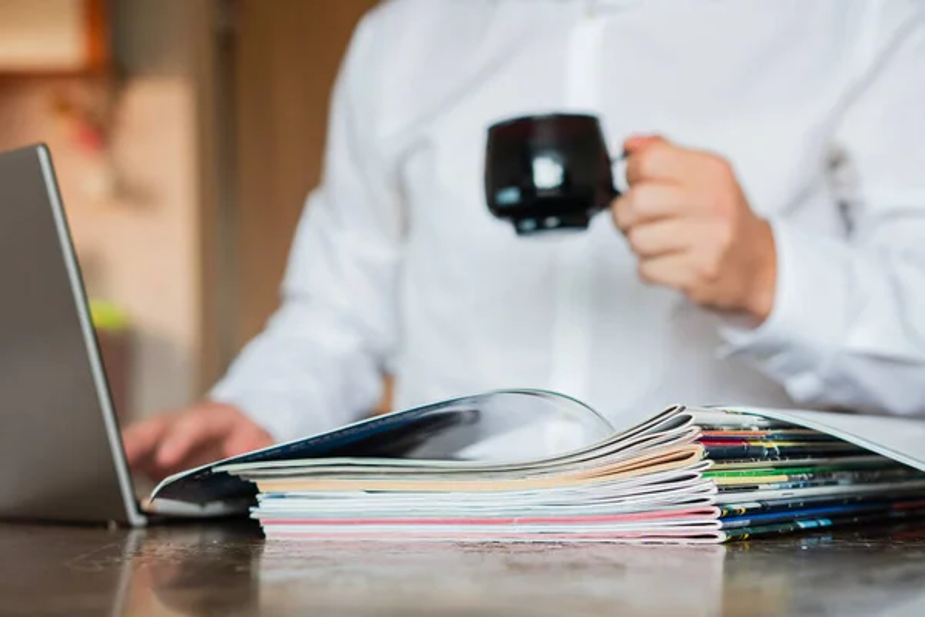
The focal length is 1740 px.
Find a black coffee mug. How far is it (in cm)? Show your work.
Position in the image: (548, 171)
Edges: (486, 176), (611, 168)
Apparent span = sqrt((611 - 486)**2 + (176 - 168)**2) = 125 px
Physical span ~ 7.5 cm
Depth = focal length * physical span / apparent span = 1740 * 7.5 / 125 = 104.4 cm
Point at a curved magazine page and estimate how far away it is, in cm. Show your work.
Position in the image: (424, 437)
Edges: (156, 488), (595, 414)
Apparent span = sqrt((595 - 156)**2 + (488 - 414)**2) = 445 px
Physical span ~ 23.2 cm
Depth = focal length * physical span / apparent span = 1740 * 23.2 / 445 = 90.7 cm
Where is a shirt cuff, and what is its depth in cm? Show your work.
Position in the image: (797, 313)
Edges: (780, 383), (819, 235)
Apparent span = sqrt((819 - 780)**2 + (383 - 235)**2) = 153 px
Physical span ~ 9.6 cm
Depth = focal length * physical span / apparent span = 1740 * 9.6 / 153 = 109.2 cm
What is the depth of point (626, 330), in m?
1.283
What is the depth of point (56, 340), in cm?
91.0
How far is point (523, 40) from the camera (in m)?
1.363
